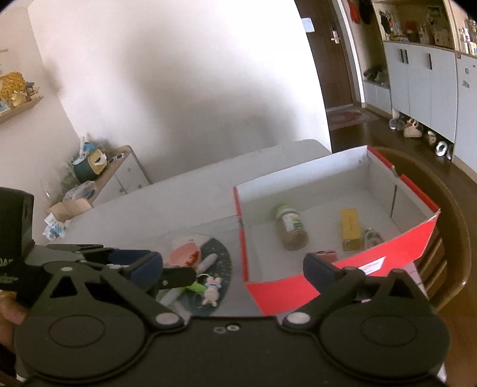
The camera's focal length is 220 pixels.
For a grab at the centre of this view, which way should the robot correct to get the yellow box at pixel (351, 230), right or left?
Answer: Right.
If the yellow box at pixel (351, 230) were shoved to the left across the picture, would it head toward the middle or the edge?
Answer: The middle.
